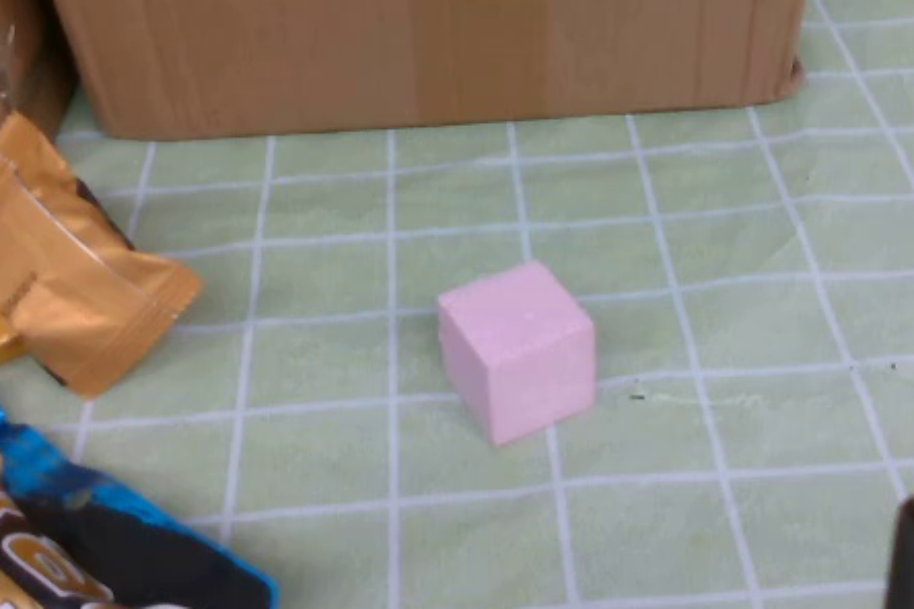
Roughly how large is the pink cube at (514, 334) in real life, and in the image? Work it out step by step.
Real size ≈ 5.0 cm
Edge pixels: (490, 276), (551, 424)
Size in pixels = √((551 - 490)² + (424 - 276)²) = 160 px
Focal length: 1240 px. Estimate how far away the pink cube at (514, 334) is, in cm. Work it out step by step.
Depth = focal length · real size / size in pixels = 1240 · 5.0 / 160 = 38.8 cm
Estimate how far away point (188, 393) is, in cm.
40.6
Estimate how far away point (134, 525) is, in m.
0.341
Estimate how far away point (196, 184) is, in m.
0.490
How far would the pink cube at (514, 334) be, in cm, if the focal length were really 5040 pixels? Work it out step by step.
Depth = focal length · real size / size in pixels = 5040 · 5.0 / 160 = 157.5 cm
